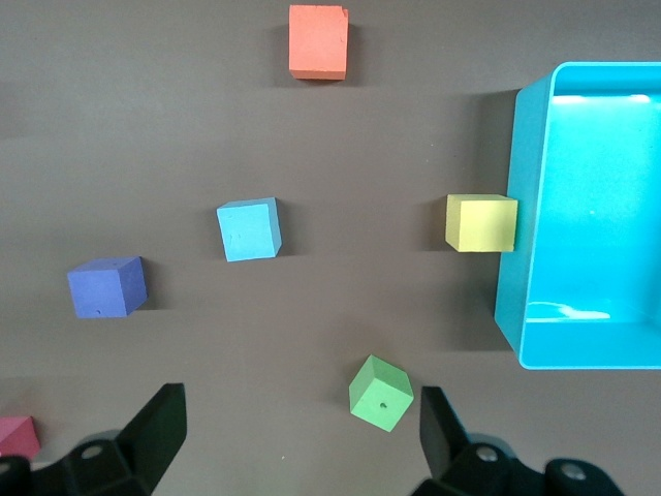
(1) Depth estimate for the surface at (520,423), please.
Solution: About 58.5 centimeters.
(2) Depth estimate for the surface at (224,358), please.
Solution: About 56.2 centimeters.
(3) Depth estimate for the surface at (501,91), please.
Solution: About 47.2 centimeters.
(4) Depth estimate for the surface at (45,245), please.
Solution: About 52.3 centimeters.
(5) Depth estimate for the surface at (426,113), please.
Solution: About 47.9 centimeters.
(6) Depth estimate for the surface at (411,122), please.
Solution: About 48.1 centimeters.
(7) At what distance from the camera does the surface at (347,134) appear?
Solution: About 48.6 centimeters.
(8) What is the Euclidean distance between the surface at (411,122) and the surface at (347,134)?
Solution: About 7.8 centimeters.
